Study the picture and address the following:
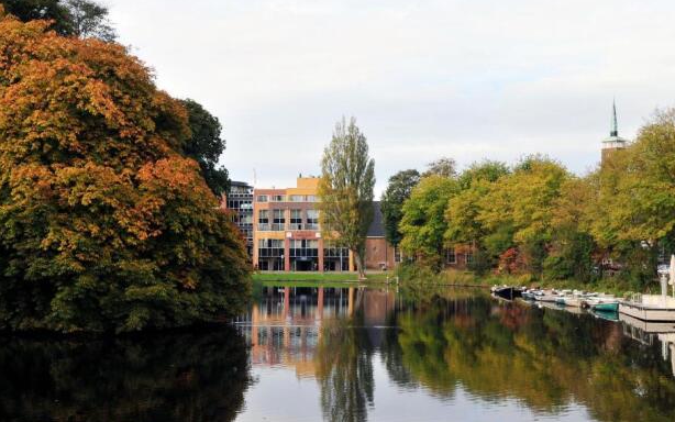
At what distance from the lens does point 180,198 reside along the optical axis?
3861 centimetres

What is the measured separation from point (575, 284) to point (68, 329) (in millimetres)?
45464

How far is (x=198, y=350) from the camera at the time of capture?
34888 millimetres

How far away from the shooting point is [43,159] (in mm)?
37425

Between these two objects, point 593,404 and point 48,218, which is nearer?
point 593,404

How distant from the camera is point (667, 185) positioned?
54294 mm

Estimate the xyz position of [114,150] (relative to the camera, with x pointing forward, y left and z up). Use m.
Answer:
(39.47, 10.20, 2.79)

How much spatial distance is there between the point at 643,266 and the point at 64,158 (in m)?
40.9

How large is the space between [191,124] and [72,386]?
117 ft

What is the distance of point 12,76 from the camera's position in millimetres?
38361

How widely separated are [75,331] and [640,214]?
3723cm

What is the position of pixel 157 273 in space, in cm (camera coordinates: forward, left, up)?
(3900, 814, -281)

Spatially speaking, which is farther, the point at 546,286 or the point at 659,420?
the point at 546,286

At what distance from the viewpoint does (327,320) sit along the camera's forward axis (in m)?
49.6

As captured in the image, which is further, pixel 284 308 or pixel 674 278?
pixel 284 308

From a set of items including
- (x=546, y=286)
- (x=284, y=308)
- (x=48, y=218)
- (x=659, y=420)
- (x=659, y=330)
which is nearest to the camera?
(x=659, y=420)

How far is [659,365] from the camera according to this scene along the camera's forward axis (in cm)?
3106

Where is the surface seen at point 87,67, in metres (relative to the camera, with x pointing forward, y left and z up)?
(38.76, 11.25, 6.45)

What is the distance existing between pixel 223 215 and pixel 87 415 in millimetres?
22568

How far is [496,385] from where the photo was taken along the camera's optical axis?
89.7 feet

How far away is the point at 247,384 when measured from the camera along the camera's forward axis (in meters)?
27.3

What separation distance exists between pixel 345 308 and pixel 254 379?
31.9m

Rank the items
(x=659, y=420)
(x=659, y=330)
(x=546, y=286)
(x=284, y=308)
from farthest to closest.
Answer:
(x=546, y=286)
(x=284, y=308)
(x=659, y=330)
(x=659, y=420)
